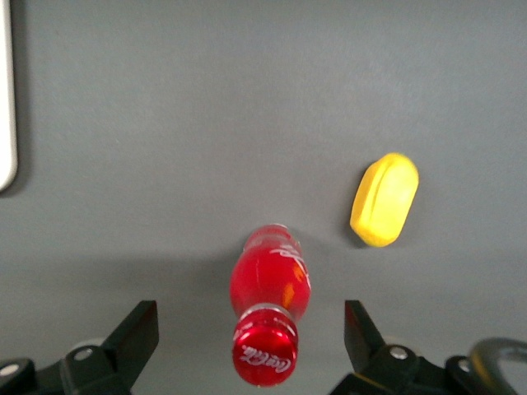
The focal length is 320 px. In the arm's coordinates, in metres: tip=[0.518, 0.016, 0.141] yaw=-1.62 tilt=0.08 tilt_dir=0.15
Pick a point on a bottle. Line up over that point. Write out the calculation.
Bottle: at (269, 280)
Spot straight below the gripper: (247, 306)
Gap right in the image ≈ 0.011 m
Gap up in the image ≈ 0.007 m
Image right, in the arm's axes = (cos(yaw), sin(yaw)) = (cos(-1.62), sin(-1.62)) = (-0.049, -0.999)
Image up, in the arm's axes = (-sin(yaw), cos(yaw)) = (0.999, -0.049)
Move = gap right * image right + gap up * image up = 0.011 * (-0.049, -0.999) + 0.007 * (0.999, -0.049) = (0.006, -0.011) m
Goal = tip + move = (0.518, 0.016) + (0.006, -0.011) = (0.524, 0.005) m
Distance to move = sqrt(0.006^2 + (-0.011)^2) = 0.013 m
Lined up already (within 0.02 m)? 0.013 < 0.02, so yes
